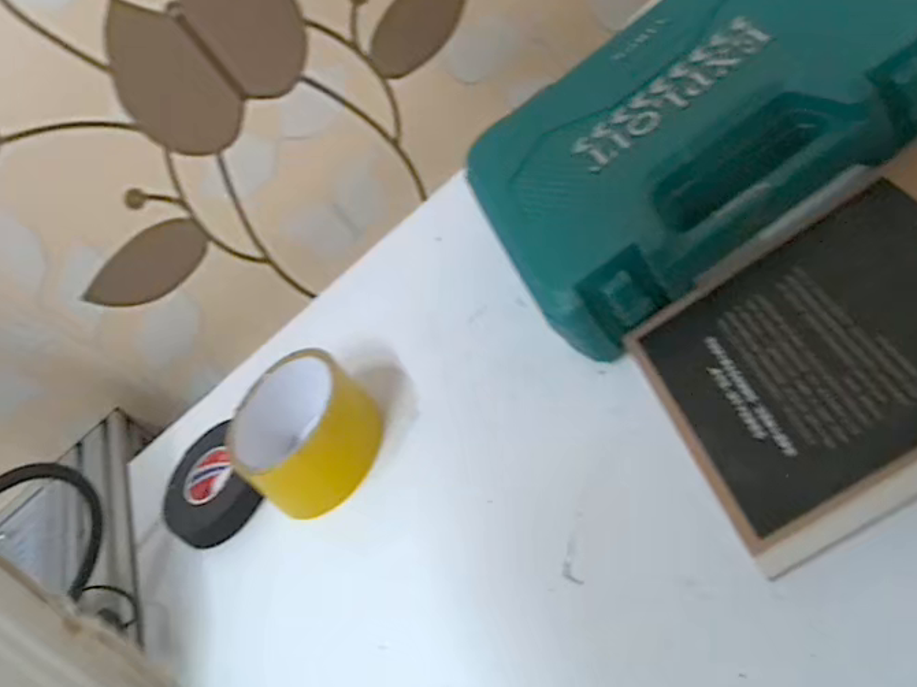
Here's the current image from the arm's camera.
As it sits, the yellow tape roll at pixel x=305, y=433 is 4.5 cm tall.
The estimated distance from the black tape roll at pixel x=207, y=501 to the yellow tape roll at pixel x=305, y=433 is 8.5 cm.
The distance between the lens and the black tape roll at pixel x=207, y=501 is 63.2 cm.
